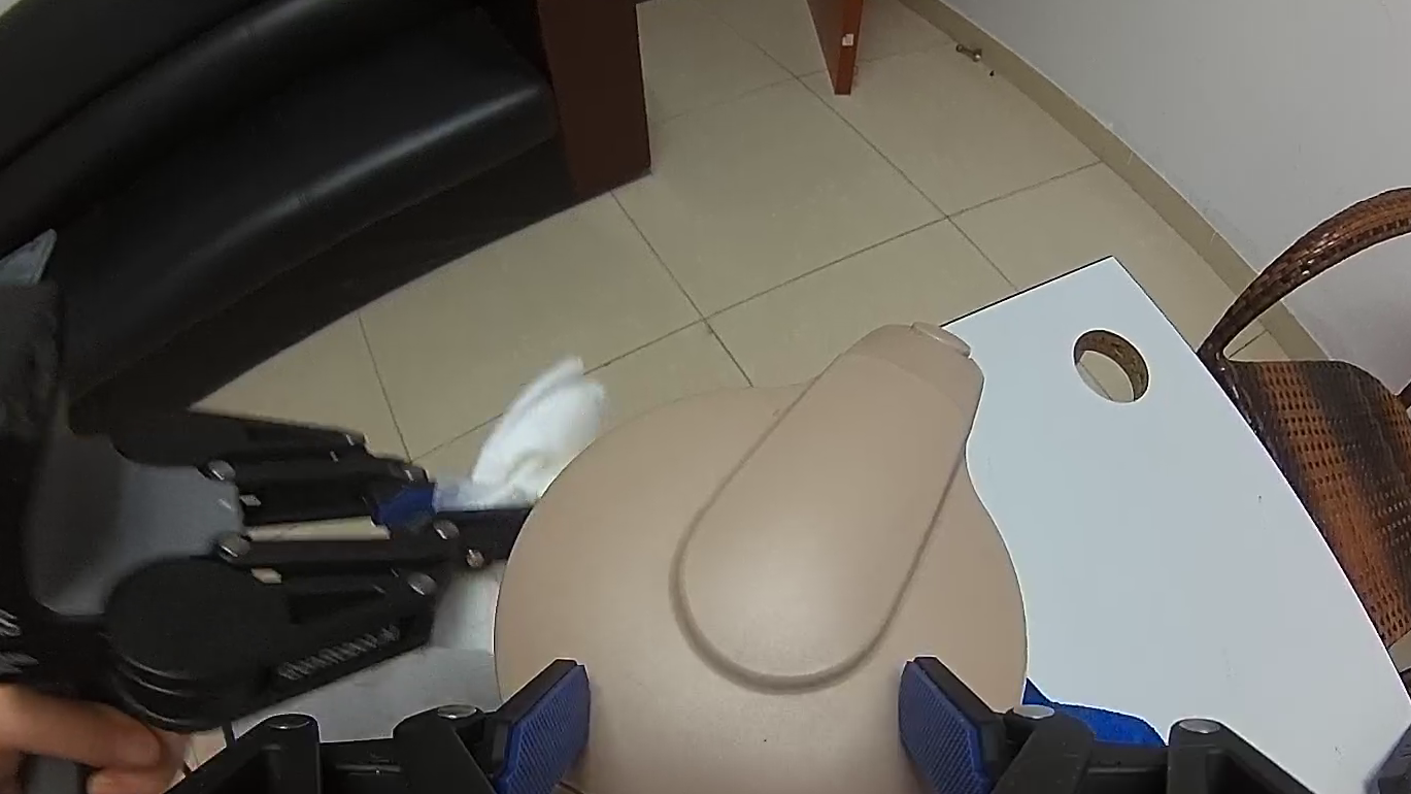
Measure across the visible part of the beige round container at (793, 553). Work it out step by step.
Real size ≈ 13.6 cm
Edges: (496, 670), (1015, 580)
Size in the image = √((1015 - 496)² + (670 - 580)²) = 527 px
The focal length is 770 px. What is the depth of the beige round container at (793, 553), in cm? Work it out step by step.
Depth = focal length × real size / size in the image = 770 × 13.6 / 527 = 19.9 cm
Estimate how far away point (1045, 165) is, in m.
1.721
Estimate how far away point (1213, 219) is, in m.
1.523
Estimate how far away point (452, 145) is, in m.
1.249
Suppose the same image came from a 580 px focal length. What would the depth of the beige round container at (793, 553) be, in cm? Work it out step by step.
Depth = focal length × real size / size in the image = 580 × 13.6 / 527 = 15.0 cm
